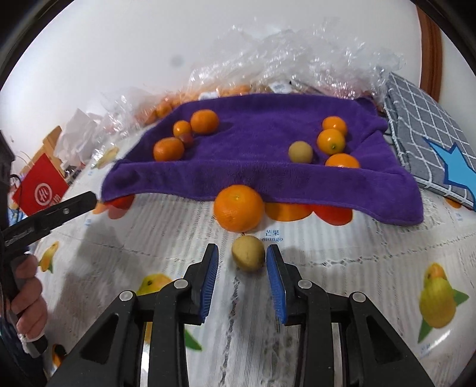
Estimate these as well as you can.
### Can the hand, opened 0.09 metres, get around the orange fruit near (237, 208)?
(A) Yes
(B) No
A

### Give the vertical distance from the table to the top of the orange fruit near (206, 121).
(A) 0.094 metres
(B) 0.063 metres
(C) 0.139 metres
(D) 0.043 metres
D

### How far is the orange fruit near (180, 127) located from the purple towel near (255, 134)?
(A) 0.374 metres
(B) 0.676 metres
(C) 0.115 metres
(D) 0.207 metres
C

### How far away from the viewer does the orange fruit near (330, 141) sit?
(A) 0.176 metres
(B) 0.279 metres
A

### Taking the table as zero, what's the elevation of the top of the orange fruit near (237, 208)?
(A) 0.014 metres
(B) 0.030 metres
B

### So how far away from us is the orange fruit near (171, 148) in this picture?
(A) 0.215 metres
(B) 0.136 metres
A

